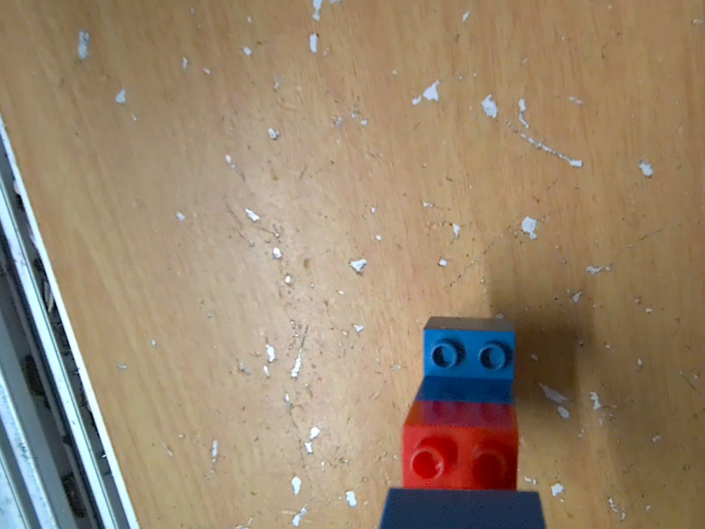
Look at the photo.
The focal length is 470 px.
### distance camera point (263, 36)
22.1 cm

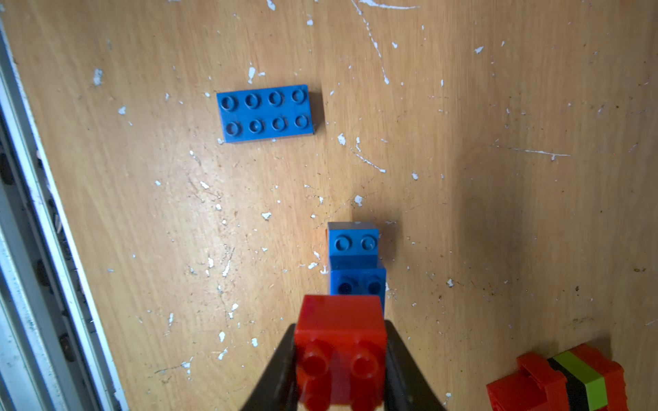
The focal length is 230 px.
### distance camera point (453, 65)
18.5 cm

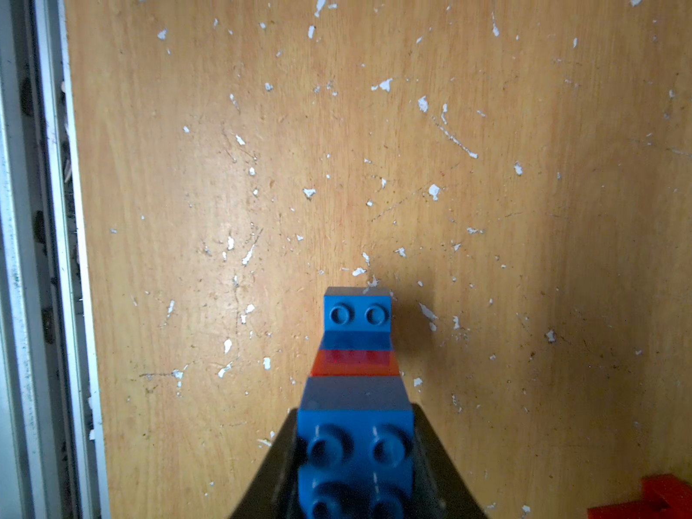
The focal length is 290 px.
### distance camera point (187, 23)
17.6 cm

